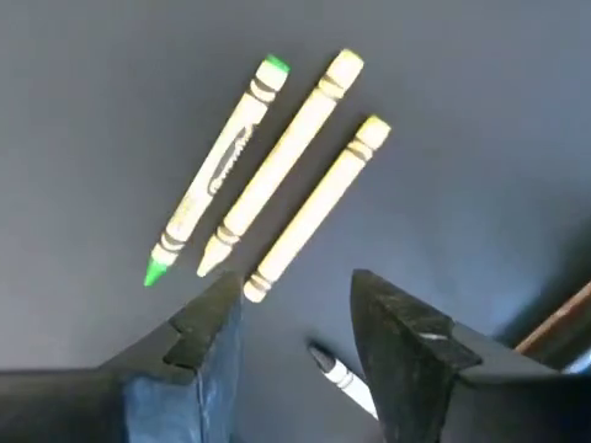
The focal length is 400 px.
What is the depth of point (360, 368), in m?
0.18
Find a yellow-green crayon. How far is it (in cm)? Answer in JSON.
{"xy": [269, 80], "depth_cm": 12.8}
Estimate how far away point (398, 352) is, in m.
0.07
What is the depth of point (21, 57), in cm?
12.0
